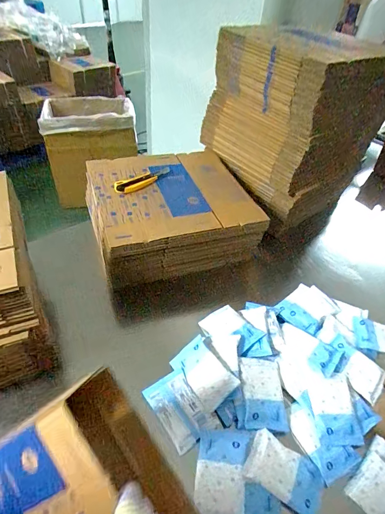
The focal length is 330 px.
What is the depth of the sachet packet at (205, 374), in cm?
66.2
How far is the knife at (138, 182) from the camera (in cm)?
92.2
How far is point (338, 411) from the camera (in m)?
0.634
